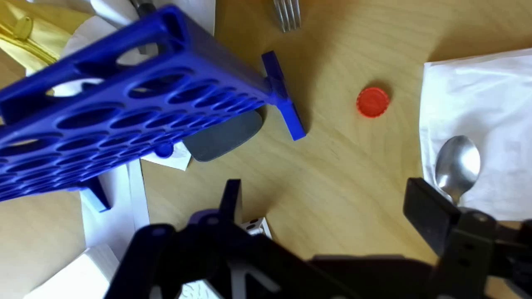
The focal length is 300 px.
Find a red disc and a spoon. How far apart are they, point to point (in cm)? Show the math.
Red disc: at (372, 101), depth ~ 32.0 cm
Spoon: at (458, 163), depth ~ 29.5 cm
Offset in the image plane ~ 9.8 cm
Depth offset = 32.0 - 29.5 = 2.5 cm
Straight-line distance = sqrt(offset in the image plane**2 + depth offset**2) = sqrt(9.8**2 + 2.5**2) = 10.1 cm
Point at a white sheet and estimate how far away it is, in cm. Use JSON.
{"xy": [482, 99], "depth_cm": 29.5}
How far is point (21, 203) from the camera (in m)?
0.416
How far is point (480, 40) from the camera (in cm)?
29.9
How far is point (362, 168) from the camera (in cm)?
33.5
